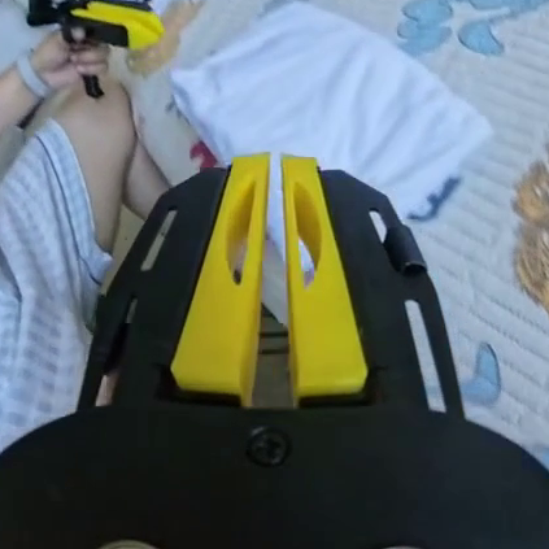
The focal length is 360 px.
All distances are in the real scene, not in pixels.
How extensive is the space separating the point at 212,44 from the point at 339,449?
44.6 centimetres

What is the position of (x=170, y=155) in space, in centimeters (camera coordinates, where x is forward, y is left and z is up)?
(38.5, 11.8, 13.0)

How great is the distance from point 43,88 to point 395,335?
488 mm

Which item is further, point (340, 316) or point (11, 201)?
point (11, 201)

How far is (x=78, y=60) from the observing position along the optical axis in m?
0.327

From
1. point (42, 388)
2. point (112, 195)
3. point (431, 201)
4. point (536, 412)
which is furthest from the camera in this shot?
point (112, 195)

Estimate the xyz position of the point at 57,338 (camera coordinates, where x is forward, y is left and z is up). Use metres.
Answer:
(0.323, 0.206, -0.073)

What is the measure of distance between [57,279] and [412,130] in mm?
375

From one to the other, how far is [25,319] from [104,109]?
32.8cm

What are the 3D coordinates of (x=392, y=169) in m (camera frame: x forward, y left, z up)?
(0.228, -0.080, 0.067)

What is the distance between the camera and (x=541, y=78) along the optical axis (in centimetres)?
17.3

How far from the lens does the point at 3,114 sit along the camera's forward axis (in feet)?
1.189

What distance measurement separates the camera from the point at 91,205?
0.454m

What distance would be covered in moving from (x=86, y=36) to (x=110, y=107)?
18.2 cm

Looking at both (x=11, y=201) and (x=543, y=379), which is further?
(x=11, y=201)

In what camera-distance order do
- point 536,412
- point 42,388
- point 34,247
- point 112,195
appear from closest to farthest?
1. point 536,412
2. point 42,388
3. point 34,247
4. point 112,195

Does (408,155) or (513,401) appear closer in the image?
(513,401)

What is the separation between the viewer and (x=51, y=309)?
0.334 m

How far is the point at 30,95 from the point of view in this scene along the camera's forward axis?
363 mm

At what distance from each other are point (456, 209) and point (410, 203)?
0.029 meters

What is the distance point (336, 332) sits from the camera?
72 millimetres

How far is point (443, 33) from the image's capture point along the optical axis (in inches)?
8.33

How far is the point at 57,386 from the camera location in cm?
29.8
